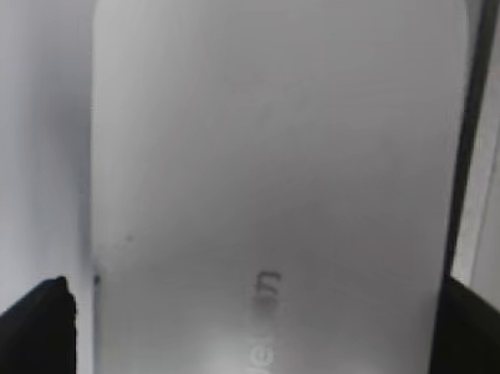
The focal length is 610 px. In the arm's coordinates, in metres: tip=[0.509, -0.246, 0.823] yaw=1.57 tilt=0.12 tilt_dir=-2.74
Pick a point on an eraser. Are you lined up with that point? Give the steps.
Eraser: pixel (276, 225)
Going straight down, the gripper lands at: (242, 316)
Error right in the image ≈ 0.006 m
Error up in the image ≈ 0.022 m
Image right, in the arm's axes = (cos(yaw), sin(yaw)) = (cos(1.57), sin(1.57)) = (0.001, 1.000)
Image up, in the arm's axes = (-sin(yaw), cos(yaw)) = (-1.000, 0.001)
Move = error right × image right + error up × image up = 0.006 × (0.001, 1.000) + 0.022 × (-1.000, 0.001) = (-0.022, 0.006) m
New position = tip + move = (0.509, -0.246) + (-0.022, 0.006) = (0.487, -0.240) m
Length of the move = √((-0.022)² + 0.006²) = 0.023 m
Lined up (within 0.02 m)? 0.023 ≥ 0.02, so no
